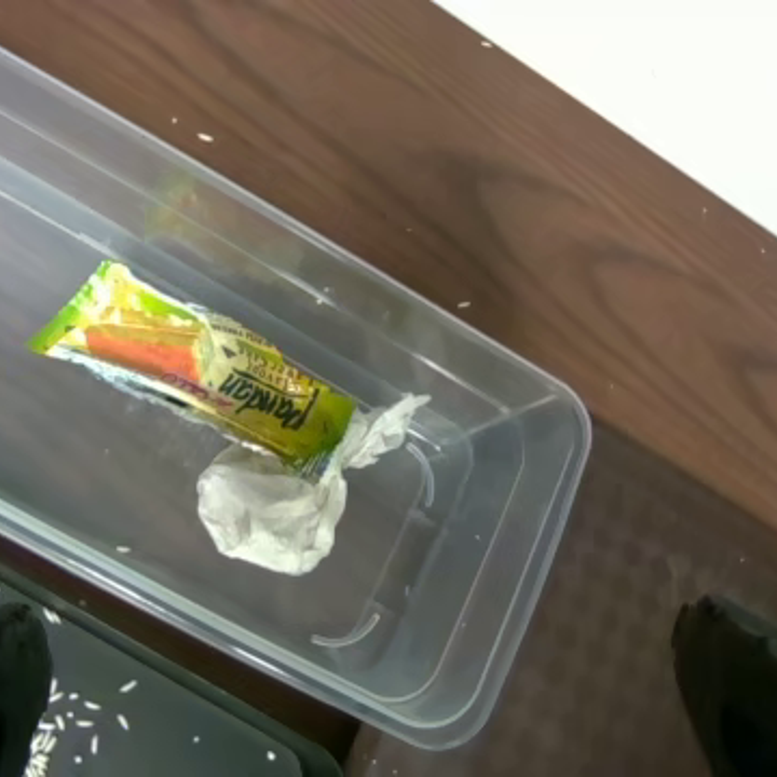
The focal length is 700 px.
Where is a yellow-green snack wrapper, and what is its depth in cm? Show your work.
Position in the image: (171, 352)
Edges: (69, 303), (345, 430)
Apparent size = sqrt((345 - 69)**2 + (430 - 303)**2) = 304 px
Actual size ~ 13.4 cm
Distance from the camera = focal length * actual size / apparent size = 700 * 13.4 / 304 = 30.9 cm
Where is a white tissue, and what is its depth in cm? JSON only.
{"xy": [268, 510], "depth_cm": 28.4}
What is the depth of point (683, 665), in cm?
8.9
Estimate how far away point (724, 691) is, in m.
0.078
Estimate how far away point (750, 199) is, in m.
0.443
